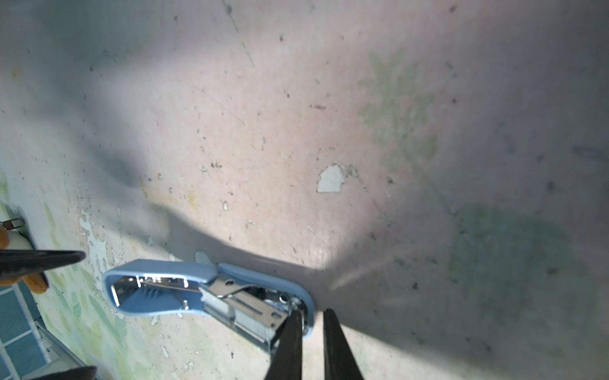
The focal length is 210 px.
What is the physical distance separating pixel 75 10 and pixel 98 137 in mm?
68

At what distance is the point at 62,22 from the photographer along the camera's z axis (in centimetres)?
13.2

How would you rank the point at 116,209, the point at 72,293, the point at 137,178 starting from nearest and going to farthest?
1. the point at 137,178
2. the point at 116,209
3. the point at 72,293

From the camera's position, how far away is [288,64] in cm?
7.9

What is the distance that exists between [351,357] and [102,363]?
0.410m

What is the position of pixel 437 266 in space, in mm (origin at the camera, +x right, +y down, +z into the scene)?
(45, 22, 75)

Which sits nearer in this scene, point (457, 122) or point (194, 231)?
point (457, 122)

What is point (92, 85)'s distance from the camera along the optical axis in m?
0.136

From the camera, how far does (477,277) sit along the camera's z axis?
7.0 centimetres

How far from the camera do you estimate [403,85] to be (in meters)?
0.066

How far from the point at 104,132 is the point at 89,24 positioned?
57 millimetres

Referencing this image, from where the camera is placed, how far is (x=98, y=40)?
0.122m

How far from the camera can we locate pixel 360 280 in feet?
0.293

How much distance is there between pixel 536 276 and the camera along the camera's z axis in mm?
64

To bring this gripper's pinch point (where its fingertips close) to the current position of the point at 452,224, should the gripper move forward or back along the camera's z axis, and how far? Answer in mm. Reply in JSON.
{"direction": "back", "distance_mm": 25}

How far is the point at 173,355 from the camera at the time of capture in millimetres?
188

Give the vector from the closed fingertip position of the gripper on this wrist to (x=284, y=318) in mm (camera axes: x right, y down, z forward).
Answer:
(-10, -2, -1)

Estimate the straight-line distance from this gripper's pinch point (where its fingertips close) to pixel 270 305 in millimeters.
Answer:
18

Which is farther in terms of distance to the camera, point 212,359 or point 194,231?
point 212,359

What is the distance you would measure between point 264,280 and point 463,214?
88 millimetres

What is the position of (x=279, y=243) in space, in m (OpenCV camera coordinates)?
(-0.014, 0.020, 0.103)

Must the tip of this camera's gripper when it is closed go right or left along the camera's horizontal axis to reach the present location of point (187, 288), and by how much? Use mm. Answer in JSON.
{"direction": "left", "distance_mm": 63}

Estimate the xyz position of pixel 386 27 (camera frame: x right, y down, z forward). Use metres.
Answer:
(0.023, -0.048, 0.064)

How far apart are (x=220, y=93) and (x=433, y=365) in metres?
0.139

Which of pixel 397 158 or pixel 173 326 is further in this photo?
pixel 173 326

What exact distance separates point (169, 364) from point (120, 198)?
0.485 ft

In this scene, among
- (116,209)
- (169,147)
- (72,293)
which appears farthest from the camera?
(72,293)
